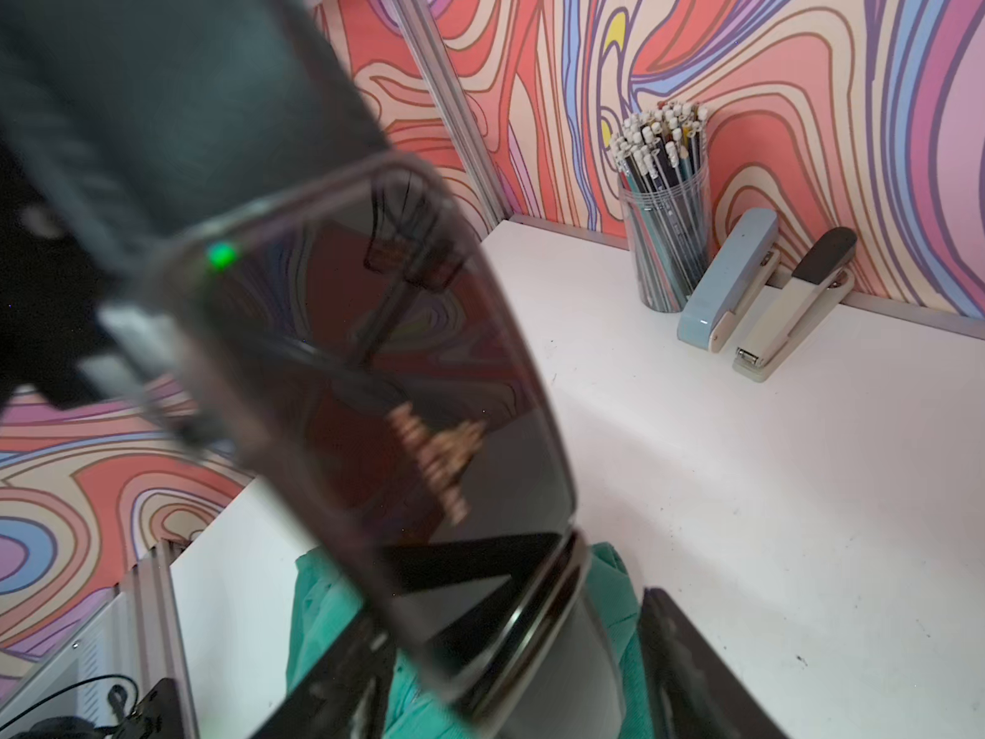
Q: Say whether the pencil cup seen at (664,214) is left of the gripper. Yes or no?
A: No
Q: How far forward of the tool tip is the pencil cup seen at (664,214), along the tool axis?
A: About 36.7 cm along the axis.
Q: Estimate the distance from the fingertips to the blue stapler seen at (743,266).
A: roughly 42.5 cm
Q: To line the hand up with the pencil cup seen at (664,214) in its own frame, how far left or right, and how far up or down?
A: You'd move 13.5 cm to the right and 3.5 cm up.
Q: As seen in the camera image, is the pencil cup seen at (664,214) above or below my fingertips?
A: The pencil cup seen at (664,214) appears above the fingertips in the camera image.
